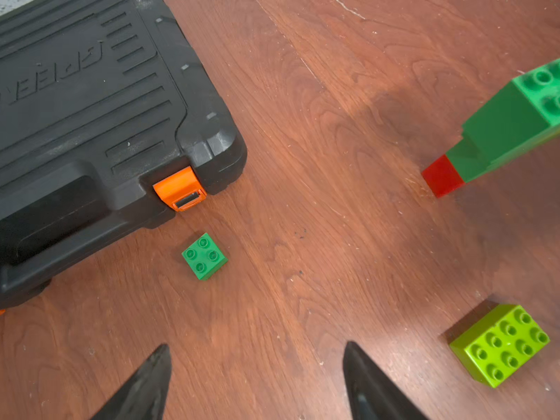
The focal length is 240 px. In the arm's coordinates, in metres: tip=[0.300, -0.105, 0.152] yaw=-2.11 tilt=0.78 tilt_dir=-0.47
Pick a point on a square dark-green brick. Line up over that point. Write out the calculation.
Square dark-green brick: pixel (204, 256)
Spot straight below the gripper: (269, 318)
Offset right in the picture ≈ -0.063 m
Offset up in the picture ≈ 0.056 m
Picture right, in the arm's axes = (cos(yaw), sin(yaw)) = (cos(-2.11), sin(-2.11)) = (-0.513, -0.858)
Picture up, in the arm's axes = (-sin(yaw), cos(yaw)) = (0.858, -0.513)
Move = offset right × picture right + offset up × picture up = -0.063 × (-0.513, -0.858) + 0.056 × (0.858, -0.513) = (0.080, 0.025) m
Goal = tip + move = (0.300, -0.105) + (0.080, 0.025) = (0.380, -0.080) m
Length of the move = √(0.080² + 0.025²) = 0.084 m
Lined up already (within 0.02 m)? 0.084 ≥ 0.02, so no
